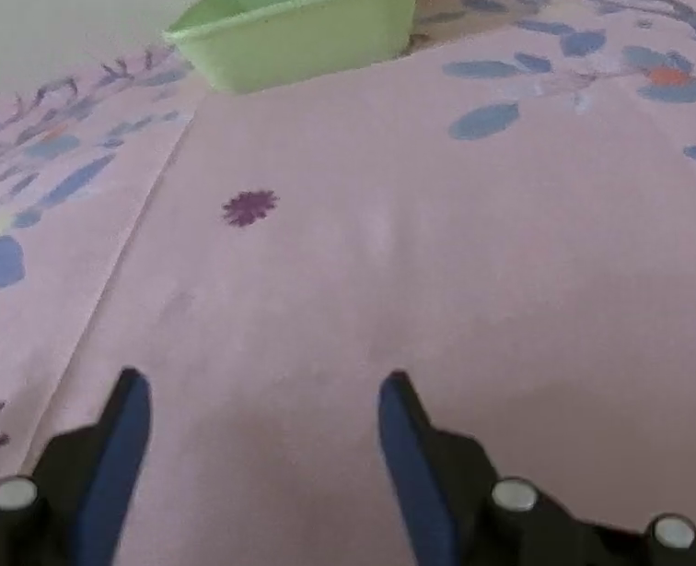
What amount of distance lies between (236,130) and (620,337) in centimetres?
23.6

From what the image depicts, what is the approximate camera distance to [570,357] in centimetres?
15.2

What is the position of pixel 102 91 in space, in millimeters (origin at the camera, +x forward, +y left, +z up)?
(459, 219, 174)

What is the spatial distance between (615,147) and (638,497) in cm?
15.2

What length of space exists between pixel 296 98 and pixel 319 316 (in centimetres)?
18.6

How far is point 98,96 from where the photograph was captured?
45.1cm

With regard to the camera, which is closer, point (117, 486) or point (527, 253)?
point (117, 486)

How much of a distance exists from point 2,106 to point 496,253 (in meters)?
0.554

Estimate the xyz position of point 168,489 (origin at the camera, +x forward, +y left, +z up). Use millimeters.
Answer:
(146, 49, -59)

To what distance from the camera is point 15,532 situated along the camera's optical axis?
6.3 cm

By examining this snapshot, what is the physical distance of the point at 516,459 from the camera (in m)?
0.135

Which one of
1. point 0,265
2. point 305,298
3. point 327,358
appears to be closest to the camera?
point 327,358

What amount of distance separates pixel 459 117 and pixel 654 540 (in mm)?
226

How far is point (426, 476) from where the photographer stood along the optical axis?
0.088 meters

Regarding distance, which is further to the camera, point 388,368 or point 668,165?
point 668,165

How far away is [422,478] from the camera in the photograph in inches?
3.55

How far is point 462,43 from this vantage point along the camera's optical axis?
0.343m

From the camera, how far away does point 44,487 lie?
0.075m

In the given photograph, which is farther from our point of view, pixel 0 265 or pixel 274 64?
pixel 274 64

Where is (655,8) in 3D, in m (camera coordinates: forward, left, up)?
(0.338, -0.234, 0.193)

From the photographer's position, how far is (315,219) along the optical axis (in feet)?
0.737

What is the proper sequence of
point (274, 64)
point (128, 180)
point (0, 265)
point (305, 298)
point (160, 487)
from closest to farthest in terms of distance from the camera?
point (160, 487), point (305, 298), point (0, 265), point (128, 180), point (274, 64)

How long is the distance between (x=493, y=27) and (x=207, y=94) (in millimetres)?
207
